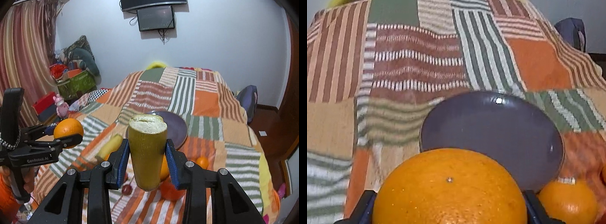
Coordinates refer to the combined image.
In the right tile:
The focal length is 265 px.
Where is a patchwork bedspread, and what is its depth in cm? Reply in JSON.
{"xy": [312, 151], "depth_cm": 30.8}
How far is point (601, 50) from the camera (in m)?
1.867
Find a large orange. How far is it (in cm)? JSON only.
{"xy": [448, 220], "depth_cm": 8.3}
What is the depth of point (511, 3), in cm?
67.2
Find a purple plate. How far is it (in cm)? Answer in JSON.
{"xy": [493, 130], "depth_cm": 36.3}
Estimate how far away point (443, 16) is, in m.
0.572
